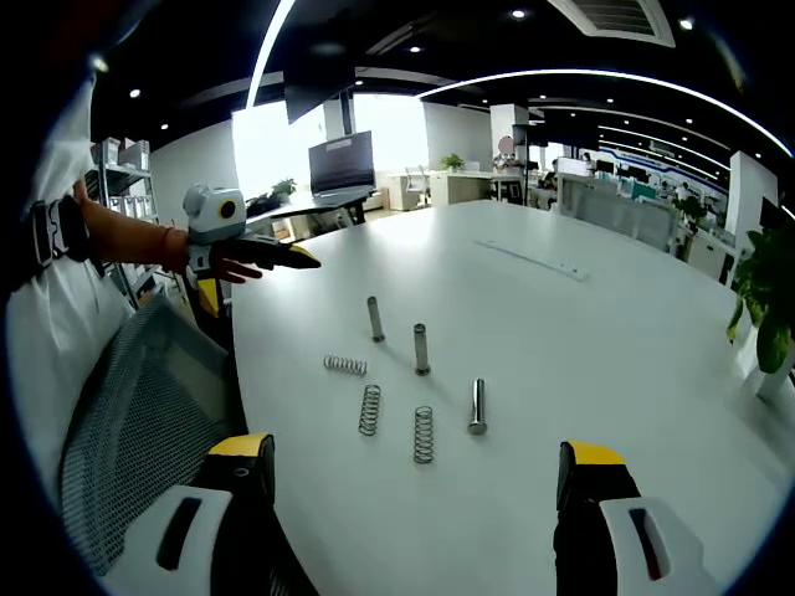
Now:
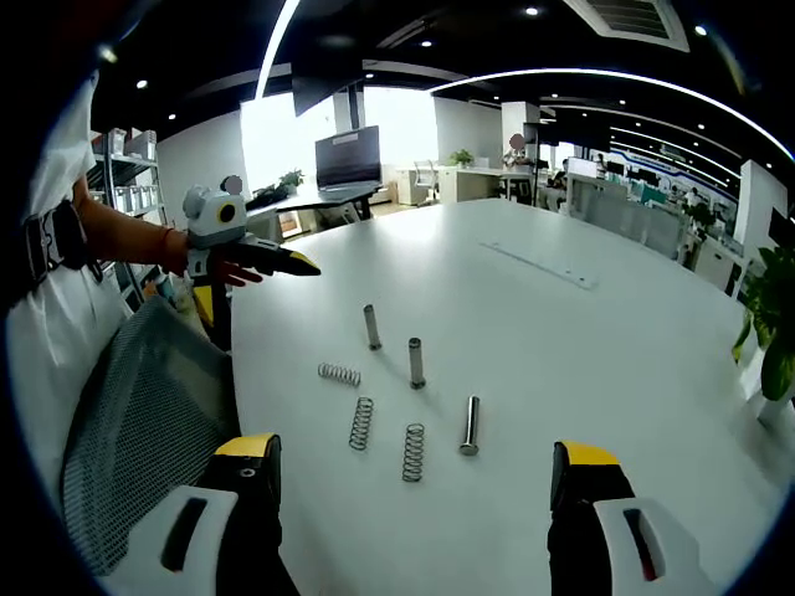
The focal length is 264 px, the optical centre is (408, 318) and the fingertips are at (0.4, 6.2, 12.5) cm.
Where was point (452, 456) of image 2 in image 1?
[461, 437]
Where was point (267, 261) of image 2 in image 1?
[268, 255]
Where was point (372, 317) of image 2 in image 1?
[375, 309]
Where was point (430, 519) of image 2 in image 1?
[442, 500]
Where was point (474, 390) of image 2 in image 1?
[477, 375]
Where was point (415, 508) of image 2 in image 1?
[425, 491]
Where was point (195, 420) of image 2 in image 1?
[197, 417]
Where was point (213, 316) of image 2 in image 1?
[217, 307]
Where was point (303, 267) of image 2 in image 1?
[304, 260]
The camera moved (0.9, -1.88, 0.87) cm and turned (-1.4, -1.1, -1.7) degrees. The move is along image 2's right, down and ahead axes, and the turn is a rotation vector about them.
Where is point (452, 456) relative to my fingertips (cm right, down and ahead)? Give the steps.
Same point in image 1: (461, 437)
Lens distortion: too large to triangulate
Estimated depth ≈ 20.1 cm
Right of the camera ≈ 3.7 cm
Down from the camera ≈ 11.8 cm
Offset = (right, down, depth) − fingertips = (3.7, 11.8, 20.1) − (0.4, 6.2, 12.5) = (3.3, 5.6, 7.6) cm
If I closed now, would that point be between the fingertips? no
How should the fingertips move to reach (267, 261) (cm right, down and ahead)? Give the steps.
Same point in image 1: (268, 255)
Lens distortion: too large to triangulate
Estimated depth ≈ 27.9 cm
Right of the camera ≈ -16.9 cm
Down from the camera ≈ -6.8 cm
Offset = (right, down, depth) − fingertips = (-16.9, -6.8, 27.9) − (0.4, 6.2, 12.5) = (-17.3, -13.0, 15.4) cm
If I closed now, would that point be between the fingertips? no
